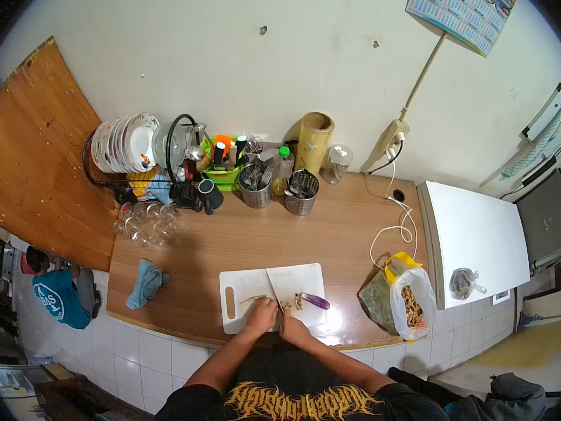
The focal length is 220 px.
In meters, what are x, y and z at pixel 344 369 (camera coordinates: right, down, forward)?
(0.155, 0.377, 0.394)

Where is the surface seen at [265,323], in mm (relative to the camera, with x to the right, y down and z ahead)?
(-47, 343, 594)

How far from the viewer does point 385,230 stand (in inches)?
32.00

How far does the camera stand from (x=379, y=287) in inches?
25.81

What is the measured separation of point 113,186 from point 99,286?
53.00 inches

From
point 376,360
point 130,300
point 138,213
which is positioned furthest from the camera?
point 376,360

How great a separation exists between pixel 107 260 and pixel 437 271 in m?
1.428

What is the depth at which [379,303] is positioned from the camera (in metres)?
0.643

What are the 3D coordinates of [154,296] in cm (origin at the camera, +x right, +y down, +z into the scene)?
(-49.2, 32.6, 68.2)

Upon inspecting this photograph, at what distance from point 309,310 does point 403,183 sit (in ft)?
2.372

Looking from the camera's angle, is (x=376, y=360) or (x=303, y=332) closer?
(x=303, y=332)

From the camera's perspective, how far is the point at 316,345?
51.0 cm

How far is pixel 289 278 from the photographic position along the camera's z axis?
73.7 centimetres

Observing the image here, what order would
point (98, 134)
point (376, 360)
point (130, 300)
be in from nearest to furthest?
point (98, 134) → point (130, 300) → point (376, 360)

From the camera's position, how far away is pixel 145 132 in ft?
1.954

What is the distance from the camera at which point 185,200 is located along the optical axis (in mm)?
766

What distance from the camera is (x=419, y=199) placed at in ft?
2.829

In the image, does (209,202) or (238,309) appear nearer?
(238,309)

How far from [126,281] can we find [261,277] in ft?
1.878

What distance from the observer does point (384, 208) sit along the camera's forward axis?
33.47 inches

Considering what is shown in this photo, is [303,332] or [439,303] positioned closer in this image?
[303,332]

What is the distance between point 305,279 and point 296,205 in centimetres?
26.5

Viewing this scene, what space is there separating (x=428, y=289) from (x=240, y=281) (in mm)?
658
